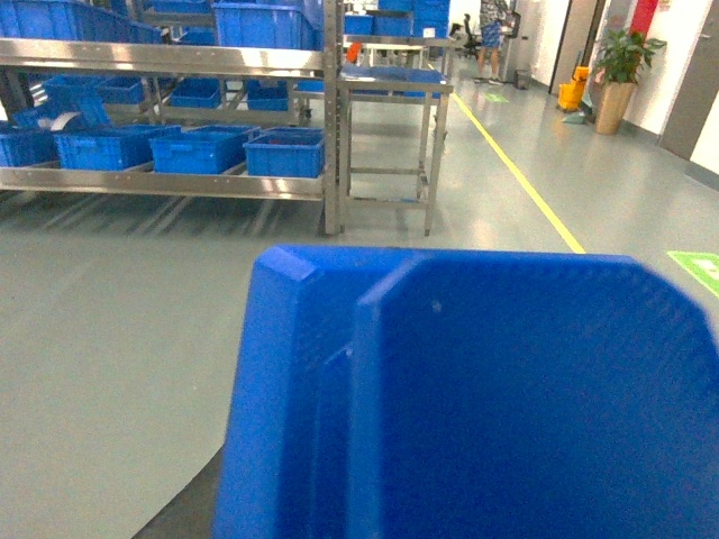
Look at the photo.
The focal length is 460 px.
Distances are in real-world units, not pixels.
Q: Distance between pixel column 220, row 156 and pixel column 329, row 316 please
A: About 8 feet.
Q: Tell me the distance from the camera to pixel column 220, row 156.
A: 7 feet or so.
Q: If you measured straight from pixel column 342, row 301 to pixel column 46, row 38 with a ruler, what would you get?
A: About 8 feet apart.
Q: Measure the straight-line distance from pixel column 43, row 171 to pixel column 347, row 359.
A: About 9 feet, straight-line.
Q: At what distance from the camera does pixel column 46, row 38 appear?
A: It's roughly 6 feet from the lens.
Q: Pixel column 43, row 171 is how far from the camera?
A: Its depth is about 7 feet.
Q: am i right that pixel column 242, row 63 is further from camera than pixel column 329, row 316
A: Yes.
